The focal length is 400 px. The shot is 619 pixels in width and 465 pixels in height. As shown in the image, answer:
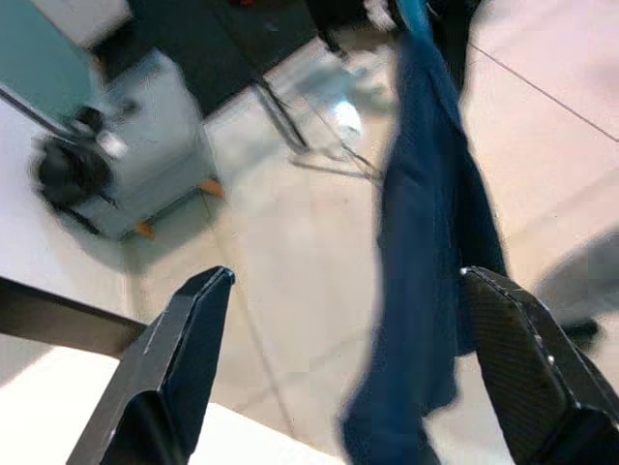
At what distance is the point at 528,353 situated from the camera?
7.6 centimetres

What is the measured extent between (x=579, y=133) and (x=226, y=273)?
1.15m

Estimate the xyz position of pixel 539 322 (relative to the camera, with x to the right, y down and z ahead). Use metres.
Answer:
(0.047, 0.019, 0.080)

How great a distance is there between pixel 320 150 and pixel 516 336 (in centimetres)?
121.3

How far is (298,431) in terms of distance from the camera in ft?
3.04

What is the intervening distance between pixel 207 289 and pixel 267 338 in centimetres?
99.3

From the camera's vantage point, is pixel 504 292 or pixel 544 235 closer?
pixel 504 292

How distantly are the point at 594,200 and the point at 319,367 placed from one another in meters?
0.77

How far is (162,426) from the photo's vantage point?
72mm

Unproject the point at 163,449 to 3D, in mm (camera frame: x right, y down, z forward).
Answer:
(-28, 42, 74)

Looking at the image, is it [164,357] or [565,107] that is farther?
[565,107]

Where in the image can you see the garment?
(426, 242)

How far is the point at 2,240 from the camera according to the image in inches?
35.57

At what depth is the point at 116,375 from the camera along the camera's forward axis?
7.4cm

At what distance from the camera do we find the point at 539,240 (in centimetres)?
91.6

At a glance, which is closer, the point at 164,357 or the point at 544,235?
the point at 164,357

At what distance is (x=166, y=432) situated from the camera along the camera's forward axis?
74mm

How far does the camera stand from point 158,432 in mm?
72
